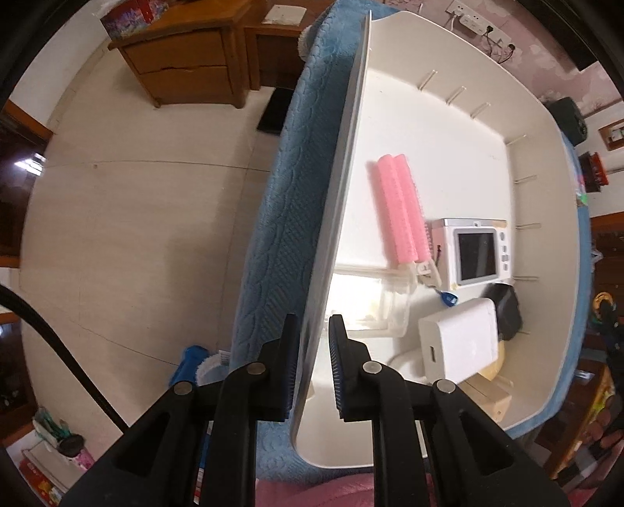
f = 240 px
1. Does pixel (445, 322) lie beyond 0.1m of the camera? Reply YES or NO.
YES.
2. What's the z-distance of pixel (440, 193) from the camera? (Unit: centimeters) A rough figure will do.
19cm from the camera.
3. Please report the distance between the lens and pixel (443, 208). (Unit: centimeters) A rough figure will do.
I'd say 19cm.
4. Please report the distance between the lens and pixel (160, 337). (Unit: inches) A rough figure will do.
31in from the camera.
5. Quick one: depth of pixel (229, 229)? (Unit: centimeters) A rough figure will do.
Maybe 85cm.
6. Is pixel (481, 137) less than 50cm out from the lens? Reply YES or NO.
YES.
